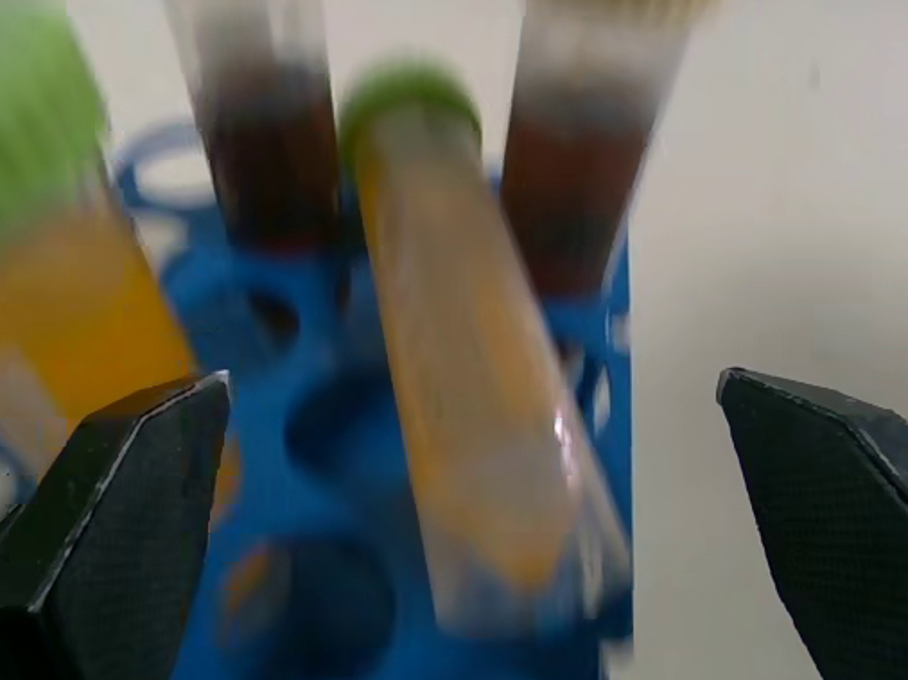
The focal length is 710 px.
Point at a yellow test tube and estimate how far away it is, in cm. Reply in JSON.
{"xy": [472, 375], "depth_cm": 11.2}
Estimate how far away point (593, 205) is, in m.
0.143
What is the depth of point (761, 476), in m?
0.090
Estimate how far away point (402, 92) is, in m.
0.163
